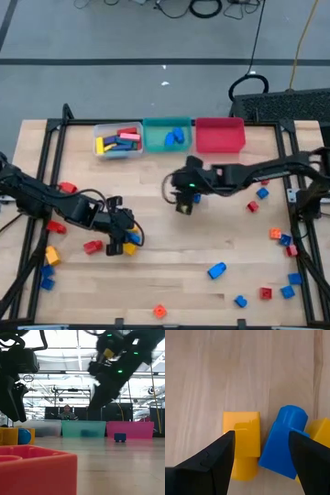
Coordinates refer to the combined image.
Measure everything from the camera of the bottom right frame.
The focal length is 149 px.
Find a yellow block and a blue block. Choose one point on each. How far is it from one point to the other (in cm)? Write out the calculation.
Yellow block: pixel (242, 438), depth ≈ 12.0 cm
Blue block: pixel (284, 442), depth ≈ 11.9 cm
Offset across the image ≈ 3.4 cm
Depth offset = 12.0 − 11.9 = 0.1 cm
Total distance = √(offset across the image² + depth offset²) = √(3.4² + 0.1²) = 3.4 cm
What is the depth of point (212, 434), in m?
0.152
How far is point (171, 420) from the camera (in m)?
0.155
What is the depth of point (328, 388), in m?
0.156
